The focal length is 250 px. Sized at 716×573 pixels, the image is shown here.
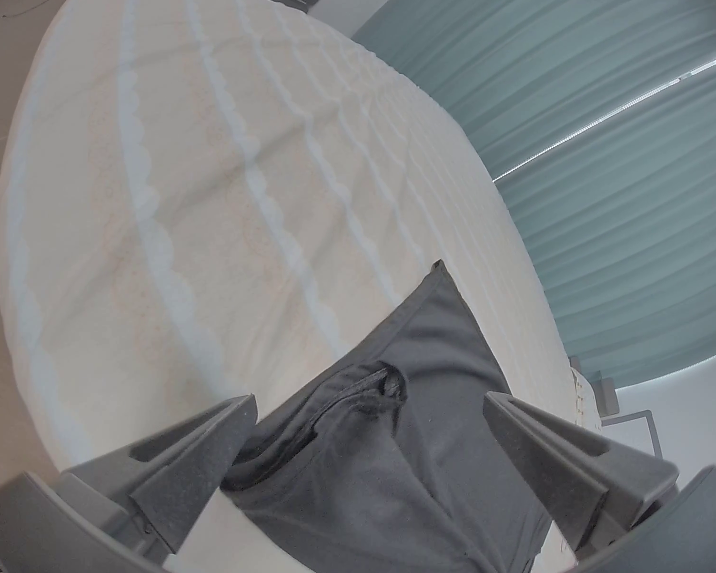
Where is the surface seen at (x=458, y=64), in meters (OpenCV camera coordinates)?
(0.650, -1.454, 1.191)

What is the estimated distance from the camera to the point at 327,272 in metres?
0.177

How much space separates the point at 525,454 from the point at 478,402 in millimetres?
218

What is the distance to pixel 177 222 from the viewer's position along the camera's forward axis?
11.5 cm

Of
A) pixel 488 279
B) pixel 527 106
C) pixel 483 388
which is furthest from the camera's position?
pixel 527 106

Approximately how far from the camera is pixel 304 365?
5.57 inches

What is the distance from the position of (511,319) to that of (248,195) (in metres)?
0.510

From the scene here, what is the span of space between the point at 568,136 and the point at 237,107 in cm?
168.8

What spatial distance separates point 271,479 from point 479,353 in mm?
266

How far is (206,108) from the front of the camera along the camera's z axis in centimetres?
14.2

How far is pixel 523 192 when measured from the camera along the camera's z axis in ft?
4.156

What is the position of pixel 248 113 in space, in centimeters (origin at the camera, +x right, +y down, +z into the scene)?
(-9.2, -14.2, 16.9)

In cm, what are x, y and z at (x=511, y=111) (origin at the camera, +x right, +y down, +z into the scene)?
(92.4, -105.7, 113.1)

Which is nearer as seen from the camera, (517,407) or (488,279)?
(517,407)

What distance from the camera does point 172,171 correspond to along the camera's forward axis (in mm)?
118

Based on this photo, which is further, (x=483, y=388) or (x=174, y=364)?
(x=483, y=388)

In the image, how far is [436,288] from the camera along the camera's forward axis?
265 millimetres

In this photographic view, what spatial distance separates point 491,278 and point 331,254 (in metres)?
0.383

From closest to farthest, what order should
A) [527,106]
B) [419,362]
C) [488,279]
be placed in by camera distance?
[419,362], [488,279], [527,106]

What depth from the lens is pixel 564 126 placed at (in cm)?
97.6

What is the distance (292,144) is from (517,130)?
161.7 cm

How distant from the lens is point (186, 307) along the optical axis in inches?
4.27

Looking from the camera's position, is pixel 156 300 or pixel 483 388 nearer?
pixel 156 300
